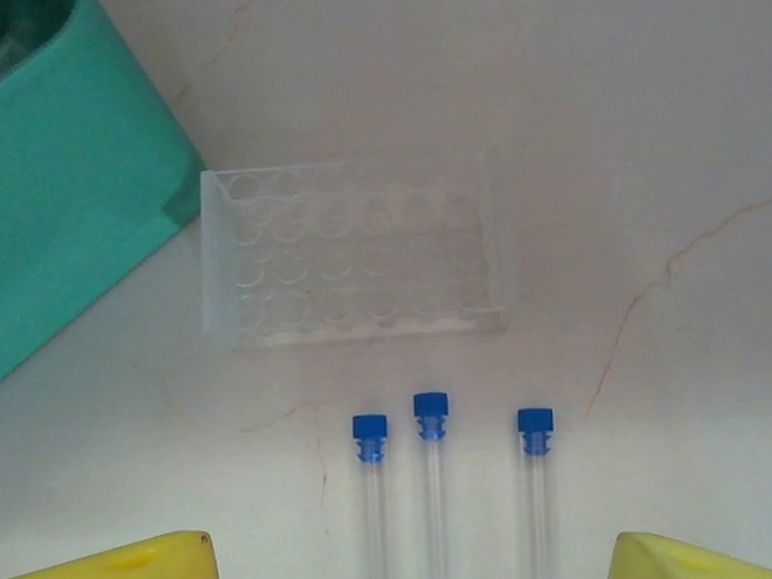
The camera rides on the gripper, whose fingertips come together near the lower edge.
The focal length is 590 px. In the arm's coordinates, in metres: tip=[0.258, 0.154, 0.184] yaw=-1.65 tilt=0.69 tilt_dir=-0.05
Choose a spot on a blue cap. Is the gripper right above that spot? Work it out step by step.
Blue cap: pixel (431, 404)
Going straight down, the gripper lands at: (421, 515)
Error right in the image ≈ 0.004 m
Error up in the image ≈ 0.047 m
Image right, in the arm's axes = (cos(yaw), sin(yaw)) = (cos(-1.65), sin(-1.65)) = (-0.079, -0.997)
Image up, in the arm's axes = (-sin(yaw), cos(yaw)) = (0.997, -0.079)
Move = error right × image right + error up × image up = 0.004 × (-0.079, -0.997) + 0.047 × (0.997, -0.079) = (0.047, -0.008) m
Goal = tip + move = (0.258, 0.154) + (0.047, -0.008) = (0.305, 0.146) m
Distance to move = √(0.047² + (-0.008)²) = 0.048 m
Lined up (within 0.02 m)? 0.048 ≥ 0.02, so no
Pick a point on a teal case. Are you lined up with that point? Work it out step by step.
Teal case: pixel (69, 169)
Going straight down, the gripper lands at: (421, 515)
Error right in the image ≈ -0.125 m
Error up in the image ≈ 0.120 m
Image right, in the arm's axes = (cos(yaw), sin(yaw)) = (cos(-1.65), sin(-1.65)) = (-0.079, -0.997)
Image up, in the arm's axes = (-sin(yaw), cos(yaw)) = (0.997, -0.079)
Move = error right × image right + error up × image up = -0.125 × (-0.079, -0.997) + 0.120 × (0.997, -0.079) = (0.130, 0.115) m
Goal = tip + move = (0.258, 0.154) + (0.130, 0.115) = (0.388, 0.269) m
Distance to move = √(0.130² + 0.115²) = 0.174 m
Lined up (within 0.02 m)? 0.174 ≥ 0.02, so no
